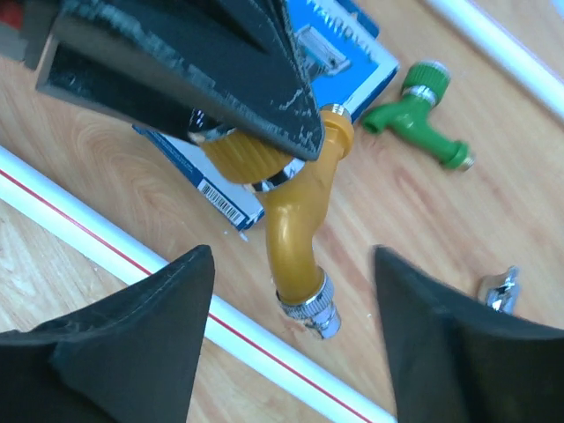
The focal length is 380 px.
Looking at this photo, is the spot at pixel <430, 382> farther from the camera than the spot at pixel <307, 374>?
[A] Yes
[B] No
[B]
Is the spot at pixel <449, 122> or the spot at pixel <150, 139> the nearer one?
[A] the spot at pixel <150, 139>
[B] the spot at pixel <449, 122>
[A]
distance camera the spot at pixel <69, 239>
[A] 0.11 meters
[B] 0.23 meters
[B]
